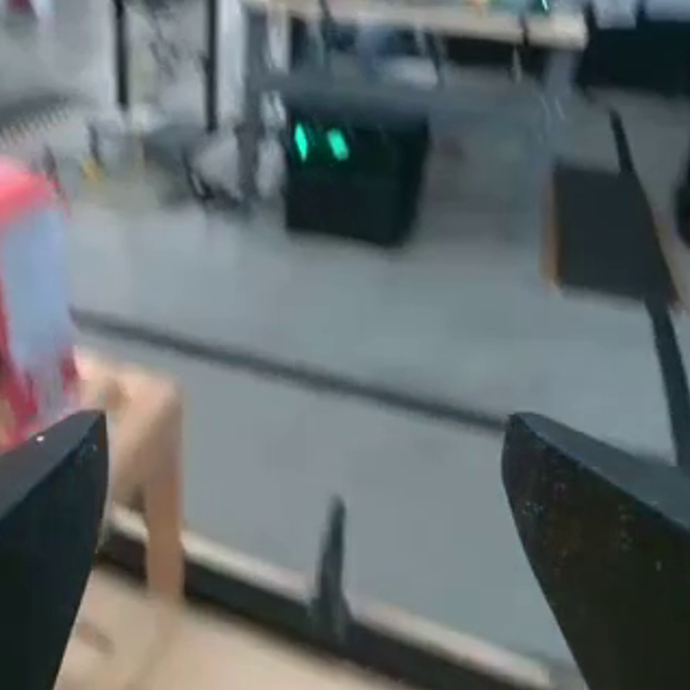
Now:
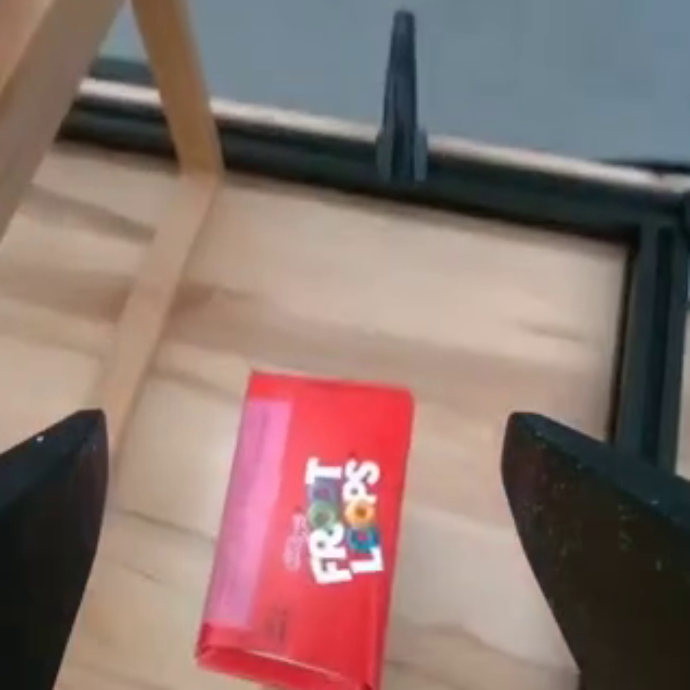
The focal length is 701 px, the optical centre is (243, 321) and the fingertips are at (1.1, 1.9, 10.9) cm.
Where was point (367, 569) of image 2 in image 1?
out of view
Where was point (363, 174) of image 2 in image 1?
[294, 621]
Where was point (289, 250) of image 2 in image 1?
[224, 681]
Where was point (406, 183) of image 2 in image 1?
[329, 638]
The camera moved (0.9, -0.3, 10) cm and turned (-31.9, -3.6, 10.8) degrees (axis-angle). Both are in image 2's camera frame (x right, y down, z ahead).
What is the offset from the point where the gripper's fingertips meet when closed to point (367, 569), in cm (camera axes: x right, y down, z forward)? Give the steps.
Same point in image 1: out of view, so can't triangulate
Depth by eye ~ 16.0 cm
Right of the camera = (x - centre x) * depth / focal length = (367 - 243) * 16.0 / 701 = 2.8 cm
Down from the camera = (y - centre y) * depth / focal length = (569 - 321) * 16.0 / 701 = 5.7 cm
From the fingertips = (right, down, depth) - fingertips = (2.8, 5.7, 16.0) - (1.1, 1.9, 10.9) = (1.7, 3.8, 5.1) cm
Would the fingertips close on that exact spot? no
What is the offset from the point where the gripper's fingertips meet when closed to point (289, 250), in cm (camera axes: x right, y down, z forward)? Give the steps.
Same point in image 1: (224, 681)
Lens distortion: small
Without the rotation = (224, 681) rotated by (31.9, 3.6, -10.8) degrees = (294, 259)
Parallax in y = 259 - 250 = 9 px, too small to triangulate
Depth by eye ~ 35.0 cm
Right of the camera = (x - centre x) * depth / focal length = (289 - 243) * 35.0 / 701 = 2.3 cm
Down from the camera = (y - centre y) * depth / focal length = (250 - 321) * 35.0 / 701 = -3.5 cm
From the fingertips = (right, down, depth) - fingertips = (2.3, -3.5, 35.0) - (1.1, 1.9, 10.9) = (1.2, -5.4, 24.1) cm
Would the fingertips close on that exact spot? no
